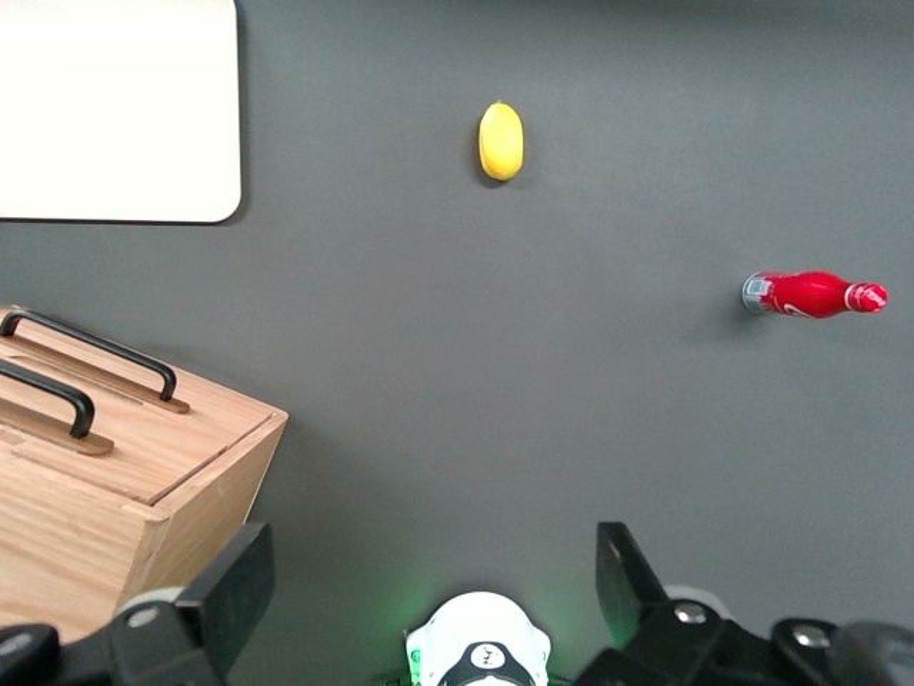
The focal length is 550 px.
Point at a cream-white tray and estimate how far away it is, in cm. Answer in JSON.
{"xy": [116, 109], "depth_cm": 60.7}
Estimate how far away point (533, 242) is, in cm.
66.0
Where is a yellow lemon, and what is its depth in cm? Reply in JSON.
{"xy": [501, 139], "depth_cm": 60.1}
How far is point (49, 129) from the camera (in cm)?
60.4
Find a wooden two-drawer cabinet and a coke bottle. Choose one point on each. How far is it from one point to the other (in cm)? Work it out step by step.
Wooden two-drawer cabinet: at (116, 472), depth ~ 37.4 cm
Coke bottle: at (814, 296), depth ~ 56.0 cm
Gap across the image ~ 61.4 cm
Depth gap = 56.0 - 37.4 = 18.6 cm
Straight-line distance = sqrt(gap across the image**2 + depth gap**2) = sqrt(61.4**2 + 18.6**2) = 64.2 cm
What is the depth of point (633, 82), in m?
0.646
